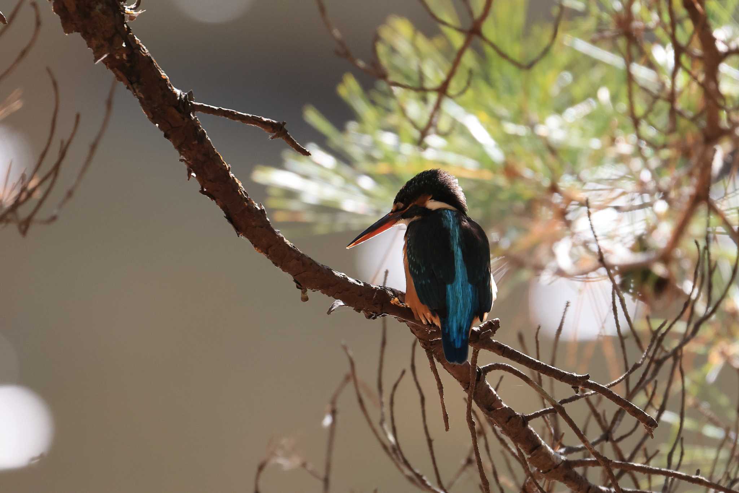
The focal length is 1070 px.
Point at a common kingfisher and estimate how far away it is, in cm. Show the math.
Pixel: (441, 258)
Endpoints: (419, 173), (466, 360)
Size in the image = sqrt((466 - 419)^2 + (360 - 173)^2) = 193 px
Real size: about 13.6 cm
Depth = focal length * real size / size in the image = 1070 * 13.6 / 193 = 75.4 cm
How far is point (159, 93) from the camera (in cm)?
54.8
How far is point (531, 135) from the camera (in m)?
0.91
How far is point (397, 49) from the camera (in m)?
0.98
